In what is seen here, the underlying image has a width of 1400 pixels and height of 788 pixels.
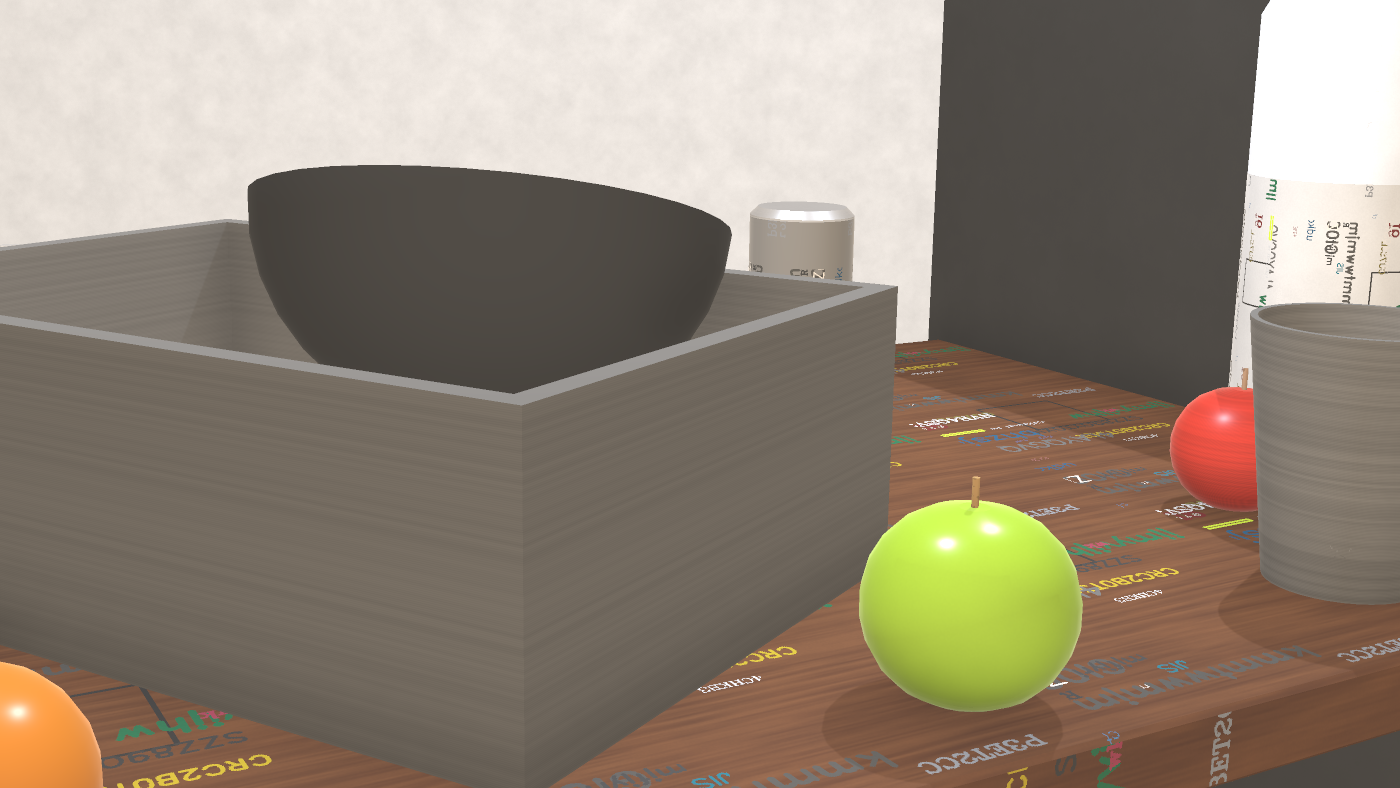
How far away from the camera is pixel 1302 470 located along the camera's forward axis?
0.66m

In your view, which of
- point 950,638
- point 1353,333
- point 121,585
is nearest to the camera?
point 950,638

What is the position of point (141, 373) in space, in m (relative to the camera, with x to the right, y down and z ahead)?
(-0.181, -0.007, 0.535)

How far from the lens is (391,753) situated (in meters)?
0.51

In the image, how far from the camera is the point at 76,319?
776 millimetres

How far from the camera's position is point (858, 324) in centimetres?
64.9

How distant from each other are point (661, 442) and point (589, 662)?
0.07 m

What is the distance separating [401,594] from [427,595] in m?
0.01

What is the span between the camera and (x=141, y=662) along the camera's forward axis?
1.841 feet

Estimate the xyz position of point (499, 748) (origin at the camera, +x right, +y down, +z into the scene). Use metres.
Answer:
(-0.059, 0.104, 0.486)

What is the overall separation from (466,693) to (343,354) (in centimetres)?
16.5

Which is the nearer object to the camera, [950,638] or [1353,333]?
[950,638]

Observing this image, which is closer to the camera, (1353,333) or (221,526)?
(221,526)

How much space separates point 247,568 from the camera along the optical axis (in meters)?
0.53

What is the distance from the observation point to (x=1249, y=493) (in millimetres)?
766

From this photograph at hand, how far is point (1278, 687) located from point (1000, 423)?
0.39 m

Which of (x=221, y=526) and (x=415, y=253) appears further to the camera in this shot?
(x=415, y=253)

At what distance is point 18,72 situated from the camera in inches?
123.87

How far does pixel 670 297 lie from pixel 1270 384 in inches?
9.86

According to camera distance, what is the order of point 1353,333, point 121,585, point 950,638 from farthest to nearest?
point 1353,333, point 121,585, point 950,638

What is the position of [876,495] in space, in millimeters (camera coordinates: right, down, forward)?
(73, 42, 686)

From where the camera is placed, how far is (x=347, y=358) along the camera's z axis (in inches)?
23.77

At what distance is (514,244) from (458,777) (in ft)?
0.59
